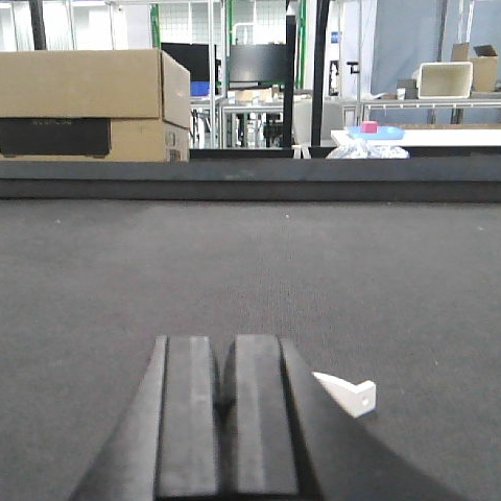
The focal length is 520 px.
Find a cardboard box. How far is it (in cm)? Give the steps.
Location: (39, 104)
Endpoints: (65, 51), (65, 159)
Size in the image = 159 − 51 = 108 px
Real size ≈ 20.7 cm
Distance = focal length × real size ÷ size in the image = 520 × 20.7 ÷ 108 = 99.7 cm
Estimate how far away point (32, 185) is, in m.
1.055
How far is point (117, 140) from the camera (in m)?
1.031
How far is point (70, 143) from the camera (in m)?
1.044
